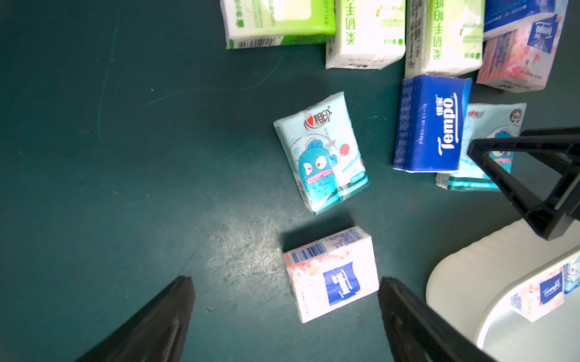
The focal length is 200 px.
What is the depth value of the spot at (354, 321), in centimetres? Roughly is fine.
21 centimetres
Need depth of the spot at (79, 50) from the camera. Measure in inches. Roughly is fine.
5 inches
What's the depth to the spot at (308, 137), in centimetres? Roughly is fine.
14 centimetres
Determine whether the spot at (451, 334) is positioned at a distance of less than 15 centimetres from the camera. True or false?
true
